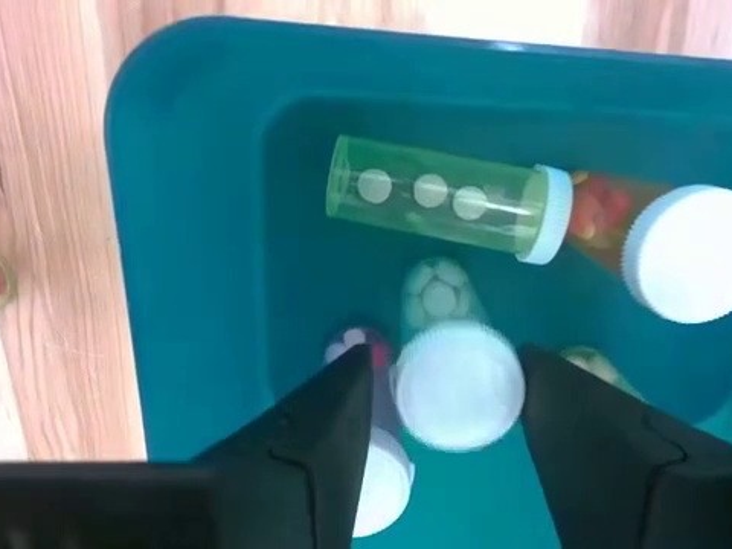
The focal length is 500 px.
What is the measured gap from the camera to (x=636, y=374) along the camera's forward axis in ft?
0.55

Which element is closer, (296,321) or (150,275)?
(150,275)

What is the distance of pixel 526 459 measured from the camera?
0.592 ft

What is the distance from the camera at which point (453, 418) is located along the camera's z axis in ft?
0.32

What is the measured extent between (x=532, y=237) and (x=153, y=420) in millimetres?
98

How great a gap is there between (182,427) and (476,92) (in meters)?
0.11

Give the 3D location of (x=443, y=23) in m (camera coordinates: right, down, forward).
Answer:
(0.021, -0.070, 0.136)

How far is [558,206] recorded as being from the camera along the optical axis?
123mm

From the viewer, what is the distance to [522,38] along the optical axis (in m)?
0.14

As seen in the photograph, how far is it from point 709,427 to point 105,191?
0.717ft

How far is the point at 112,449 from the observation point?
0.592ft

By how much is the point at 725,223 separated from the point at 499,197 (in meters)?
0.06

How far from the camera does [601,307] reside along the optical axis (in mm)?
160

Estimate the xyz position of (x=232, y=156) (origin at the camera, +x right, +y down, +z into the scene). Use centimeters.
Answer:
(-3.4, -3.1, 13.1)

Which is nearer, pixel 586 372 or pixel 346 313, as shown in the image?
pixel 586 372

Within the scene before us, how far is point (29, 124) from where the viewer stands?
147 millimetres

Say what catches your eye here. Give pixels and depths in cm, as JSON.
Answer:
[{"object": "white-capped bottle", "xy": [455, 383], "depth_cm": 9.6}, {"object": "green bottle", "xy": [441, 199], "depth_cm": 13.6}]
